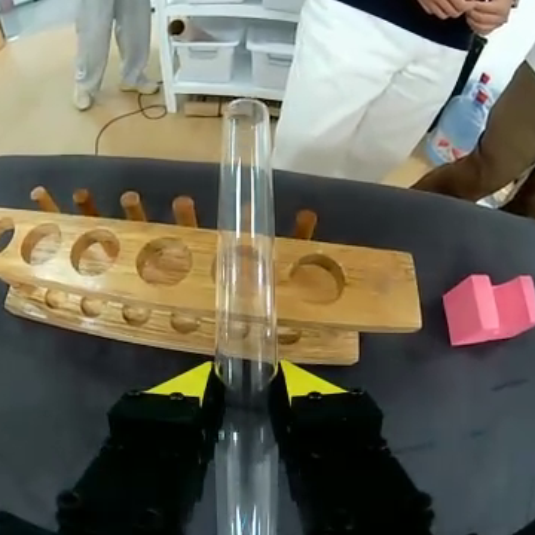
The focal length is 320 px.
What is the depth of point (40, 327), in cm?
17.5
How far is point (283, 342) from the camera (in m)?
0.175
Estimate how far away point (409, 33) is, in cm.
38.7
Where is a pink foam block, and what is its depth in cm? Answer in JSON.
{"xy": [485, 312], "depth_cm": 16.8}
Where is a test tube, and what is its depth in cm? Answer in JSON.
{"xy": [247, 324], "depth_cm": 9.8}
